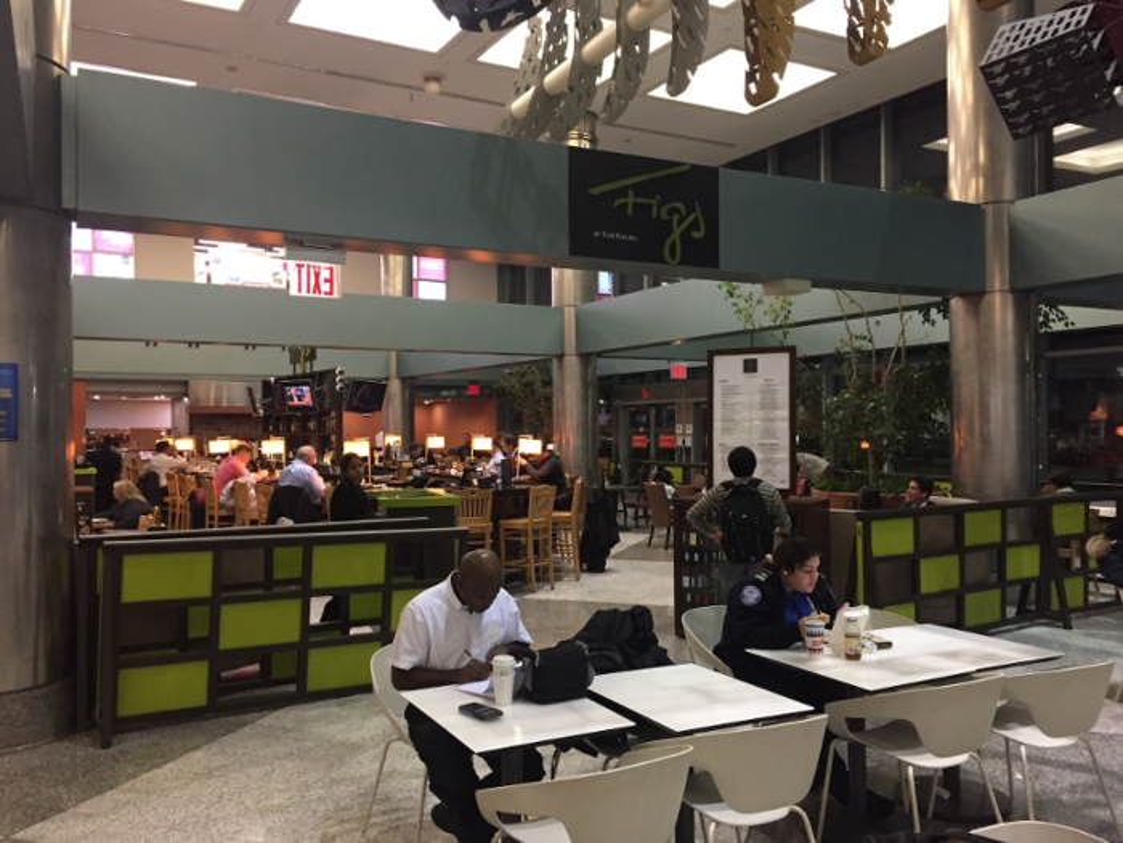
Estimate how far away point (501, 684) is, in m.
2.82
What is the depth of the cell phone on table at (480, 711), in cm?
270.5
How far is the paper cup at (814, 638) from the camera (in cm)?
340.0
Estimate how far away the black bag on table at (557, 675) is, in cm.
285.4
